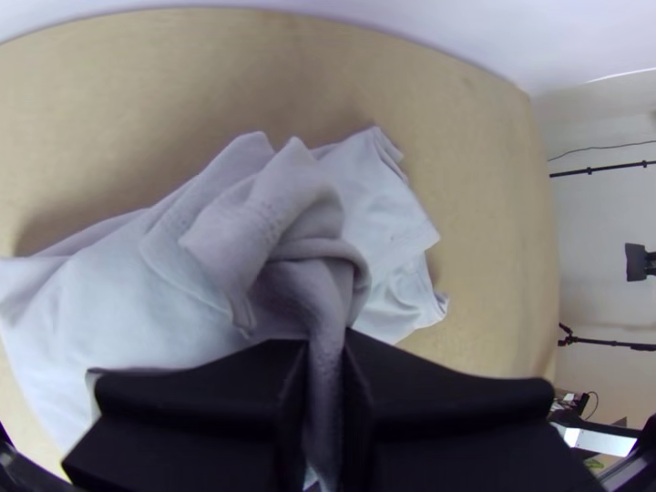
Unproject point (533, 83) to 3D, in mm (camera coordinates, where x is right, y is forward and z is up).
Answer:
(511, 581, 406)

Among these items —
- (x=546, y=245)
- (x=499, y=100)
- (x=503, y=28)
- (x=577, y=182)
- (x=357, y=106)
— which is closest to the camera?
(x=357, y=106)

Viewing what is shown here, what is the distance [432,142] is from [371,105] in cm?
9.6

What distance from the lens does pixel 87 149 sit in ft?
0.541

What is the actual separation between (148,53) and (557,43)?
0.631 m

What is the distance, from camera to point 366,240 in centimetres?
23.1

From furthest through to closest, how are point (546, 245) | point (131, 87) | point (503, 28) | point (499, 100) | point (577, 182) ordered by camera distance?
point (577, 182), point (546, 245), point (499, 100), point (503, 28), point (131, 87)

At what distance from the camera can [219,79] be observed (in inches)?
8.54

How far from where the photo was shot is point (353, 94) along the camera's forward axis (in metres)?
0.287

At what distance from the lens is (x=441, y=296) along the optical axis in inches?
11.45

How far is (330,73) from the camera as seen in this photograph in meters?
0.272

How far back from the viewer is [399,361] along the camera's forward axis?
0.066m

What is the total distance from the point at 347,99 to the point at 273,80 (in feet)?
0.252

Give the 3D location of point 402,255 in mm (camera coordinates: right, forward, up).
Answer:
(57, 240, -7)

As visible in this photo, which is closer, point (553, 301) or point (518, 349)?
point (518, 349)

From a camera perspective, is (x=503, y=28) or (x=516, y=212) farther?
(x=516, y=212)

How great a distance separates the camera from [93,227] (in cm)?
16.6

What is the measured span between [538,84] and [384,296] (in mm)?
749

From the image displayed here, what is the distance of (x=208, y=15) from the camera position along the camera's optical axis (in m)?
0.207

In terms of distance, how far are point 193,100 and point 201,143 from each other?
0.121 ft

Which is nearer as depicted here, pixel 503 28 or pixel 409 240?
pixel 409 240

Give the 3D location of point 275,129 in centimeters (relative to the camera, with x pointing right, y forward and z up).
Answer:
(-4.3, 24.4, 9.5)

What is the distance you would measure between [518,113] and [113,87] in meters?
0.656
